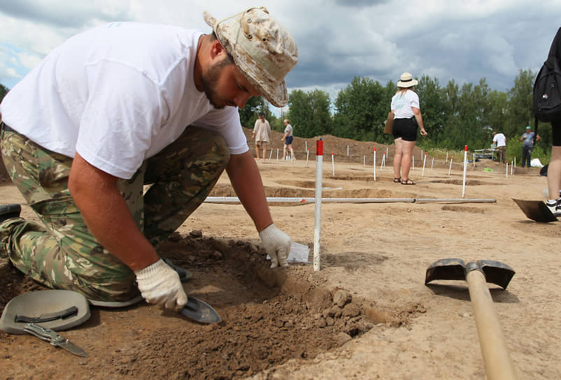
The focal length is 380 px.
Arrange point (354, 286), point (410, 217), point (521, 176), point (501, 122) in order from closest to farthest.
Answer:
point (354, 286) < point (410, 217) < point (521, 176) < point (501, 122)

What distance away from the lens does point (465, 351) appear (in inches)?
51.6

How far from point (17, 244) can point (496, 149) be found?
22.3 m

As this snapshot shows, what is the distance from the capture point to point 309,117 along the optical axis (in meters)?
45.8

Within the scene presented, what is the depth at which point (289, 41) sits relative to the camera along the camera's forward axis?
4.89 feet

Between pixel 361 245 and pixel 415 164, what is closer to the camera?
pixel 361 245

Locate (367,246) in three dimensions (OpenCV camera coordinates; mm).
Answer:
(600, 388, 2650)

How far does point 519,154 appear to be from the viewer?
67.6 feet

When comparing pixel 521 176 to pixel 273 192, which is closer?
pixel 273 192

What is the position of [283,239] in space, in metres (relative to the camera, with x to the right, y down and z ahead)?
(0.02, 0.27, 2.12)

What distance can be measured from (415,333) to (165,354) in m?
0.93

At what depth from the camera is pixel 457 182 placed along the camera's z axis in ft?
29.1

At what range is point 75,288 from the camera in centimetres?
176

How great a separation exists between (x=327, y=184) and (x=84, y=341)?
20.0ft

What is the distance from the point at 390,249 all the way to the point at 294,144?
22169 mm

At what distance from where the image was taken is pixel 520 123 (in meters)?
36.3

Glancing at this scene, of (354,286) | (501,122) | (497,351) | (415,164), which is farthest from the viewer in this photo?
(501,122)

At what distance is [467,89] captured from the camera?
4331 cm

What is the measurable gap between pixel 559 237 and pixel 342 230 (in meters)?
1.65

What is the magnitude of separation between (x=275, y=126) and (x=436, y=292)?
5558cm

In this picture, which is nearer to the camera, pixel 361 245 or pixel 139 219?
pixel 139 219

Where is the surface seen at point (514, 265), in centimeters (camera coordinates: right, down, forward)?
(135, 44, 222)

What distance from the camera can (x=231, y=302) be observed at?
1.96m
